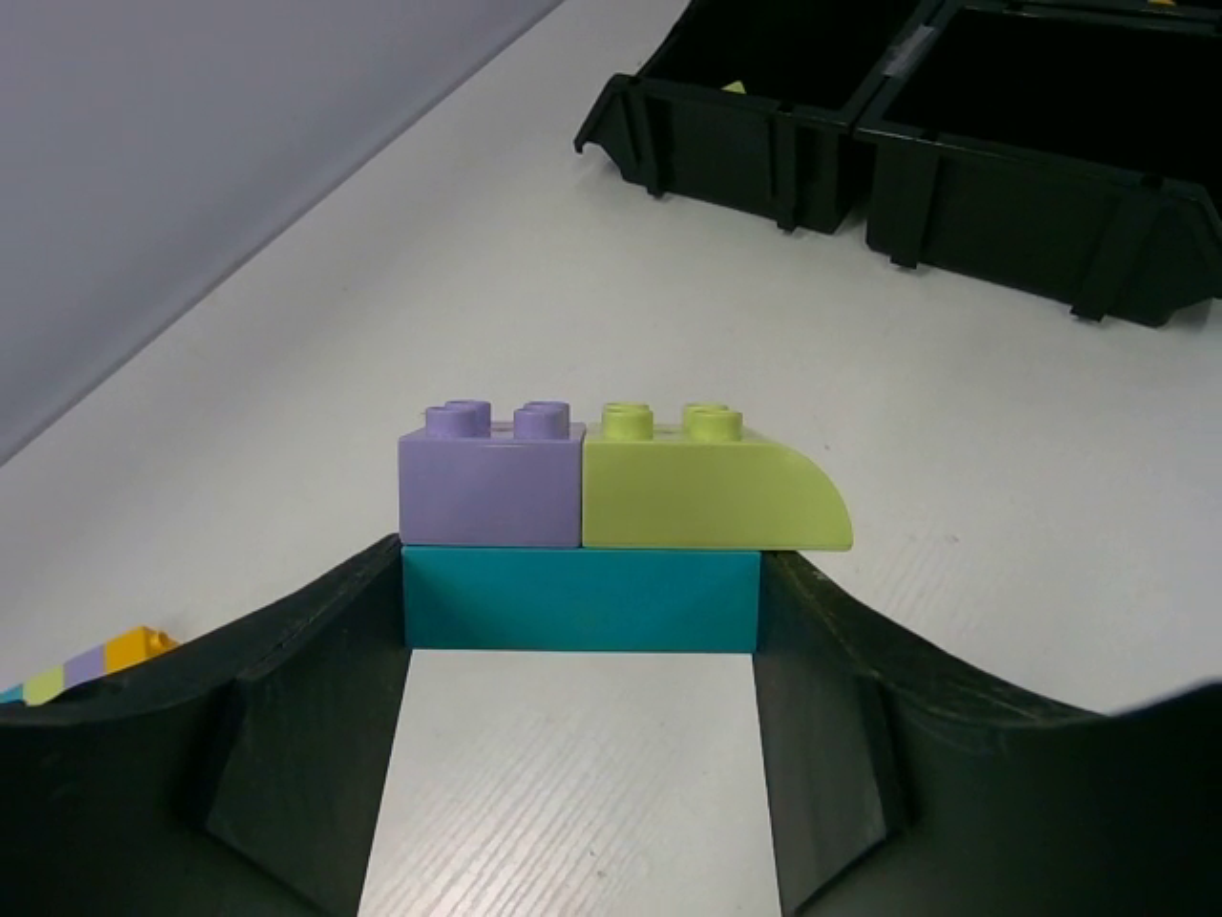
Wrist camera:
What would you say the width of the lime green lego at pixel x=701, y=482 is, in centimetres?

2.5cm.

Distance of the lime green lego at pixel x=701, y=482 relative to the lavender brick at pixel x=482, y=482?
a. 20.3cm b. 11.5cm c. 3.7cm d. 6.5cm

c

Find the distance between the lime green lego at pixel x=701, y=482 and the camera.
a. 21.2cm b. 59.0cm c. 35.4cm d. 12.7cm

d

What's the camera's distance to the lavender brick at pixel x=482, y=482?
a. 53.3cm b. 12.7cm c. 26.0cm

b

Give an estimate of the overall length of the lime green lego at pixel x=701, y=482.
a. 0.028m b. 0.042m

b

